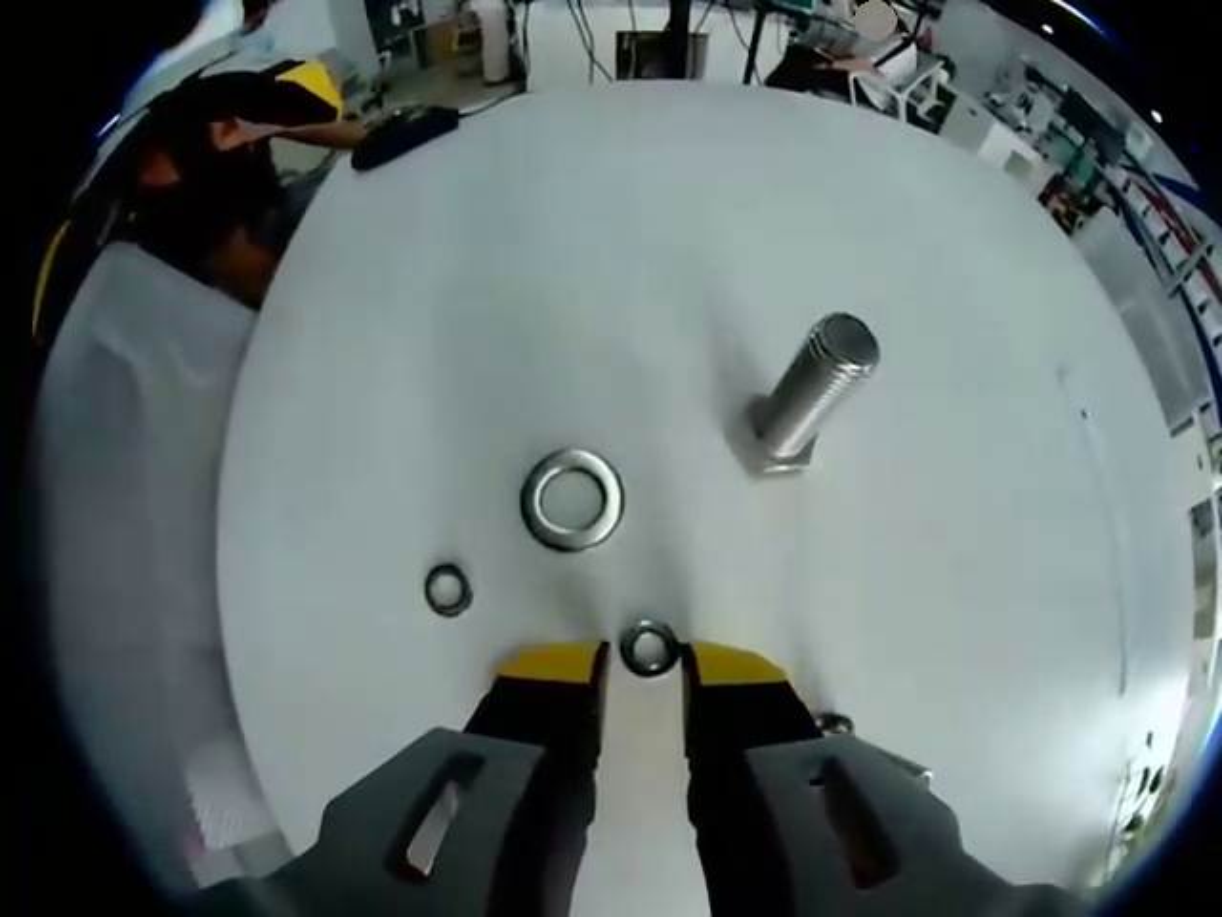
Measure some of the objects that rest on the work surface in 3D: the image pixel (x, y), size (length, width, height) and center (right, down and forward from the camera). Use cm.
silver metal bolt: [841, 350]; [2.1, 1.9, 6.6]; [5.6, -1.4, 11.1] cm

